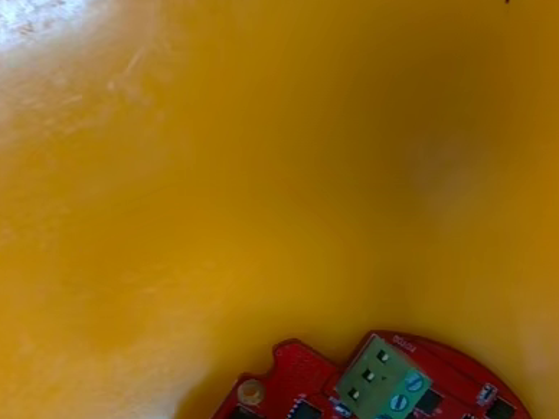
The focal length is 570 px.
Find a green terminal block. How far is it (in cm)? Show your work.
Position in the image: (381, 388)
Edge pixels: (351, 363), (411, 413)
Apparent size = sqrt((411 - 351)**2 + (413 - 363)**2) = 78 px
Physical size ~ 1.6 cm
Distance from the camera = focal length * physical size / apparent size = 570 * 1.6 / 78 = 11.7 cm
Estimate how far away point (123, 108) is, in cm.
10.8
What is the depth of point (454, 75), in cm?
11.0
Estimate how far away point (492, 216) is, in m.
0.119
